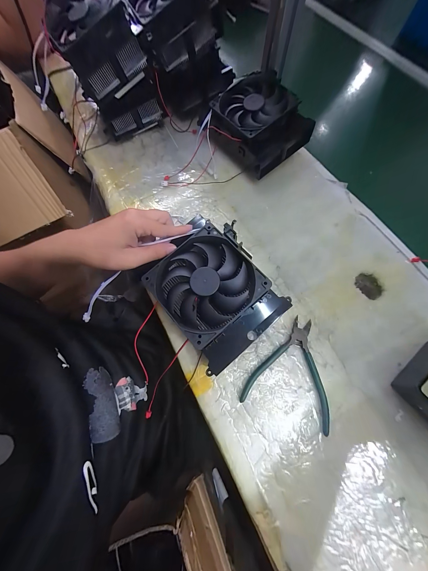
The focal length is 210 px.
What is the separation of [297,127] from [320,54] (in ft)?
1.46

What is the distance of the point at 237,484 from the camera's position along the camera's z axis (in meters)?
0.27

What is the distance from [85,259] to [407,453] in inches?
18.42

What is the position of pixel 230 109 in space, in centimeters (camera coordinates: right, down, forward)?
(3.0, -32.5, 39.0)

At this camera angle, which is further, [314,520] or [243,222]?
[243,222]

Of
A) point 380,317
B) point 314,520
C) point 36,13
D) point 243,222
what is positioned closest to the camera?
point 314,520

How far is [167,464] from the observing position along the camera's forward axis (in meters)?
0.39

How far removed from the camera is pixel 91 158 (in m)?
0.46

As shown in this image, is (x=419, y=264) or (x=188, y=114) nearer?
(x=419, y=264)

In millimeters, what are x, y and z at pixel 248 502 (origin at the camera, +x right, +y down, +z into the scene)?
(42, 265, 258)

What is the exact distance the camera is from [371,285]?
0.35 metres

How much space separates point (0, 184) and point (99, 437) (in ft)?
1.75

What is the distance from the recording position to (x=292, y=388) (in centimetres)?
29.8

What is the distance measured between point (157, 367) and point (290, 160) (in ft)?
1.74

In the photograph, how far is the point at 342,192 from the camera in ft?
1.32

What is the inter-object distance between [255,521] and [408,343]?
1.026ft

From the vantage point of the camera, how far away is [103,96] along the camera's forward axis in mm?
382

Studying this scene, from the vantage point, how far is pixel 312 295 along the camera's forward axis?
13.50 inches

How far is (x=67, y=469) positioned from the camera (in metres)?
0.17

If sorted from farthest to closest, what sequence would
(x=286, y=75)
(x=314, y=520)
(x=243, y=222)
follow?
(x=286, y=75)
(x=243, y=222)
(x=314, y=520)

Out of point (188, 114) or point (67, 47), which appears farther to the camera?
point (188, 114)

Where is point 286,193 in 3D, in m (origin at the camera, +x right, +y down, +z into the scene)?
(0.139, -0.178, 0.408)

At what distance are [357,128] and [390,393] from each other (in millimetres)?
695
